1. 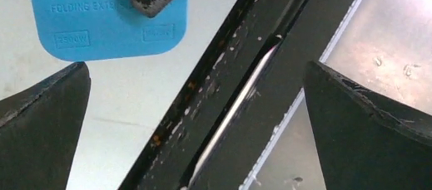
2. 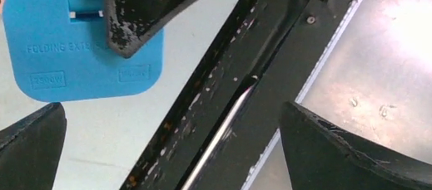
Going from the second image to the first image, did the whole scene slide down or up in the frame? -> up
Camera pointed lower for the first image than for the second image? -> yes
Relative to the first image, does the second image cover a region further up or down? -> up
